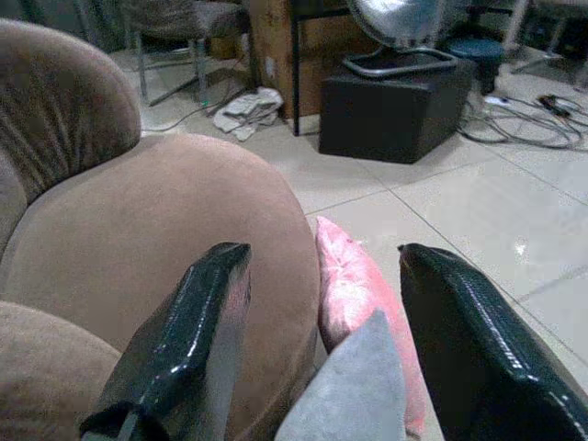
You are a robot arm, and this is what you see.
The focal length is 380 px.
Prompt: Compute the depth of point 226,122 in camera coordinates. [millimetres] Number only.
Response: 1709

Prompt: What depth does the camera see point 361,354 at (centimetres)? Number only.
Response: 45.3

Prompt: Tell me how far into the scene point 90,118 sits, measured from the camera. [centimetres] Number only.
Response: 76.0

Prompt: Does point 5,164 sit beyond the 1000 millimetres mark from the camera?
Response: No

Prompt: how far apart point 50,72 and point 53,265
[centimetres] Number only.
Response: 38.2

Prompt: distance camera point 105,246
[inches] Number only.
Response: 21.9

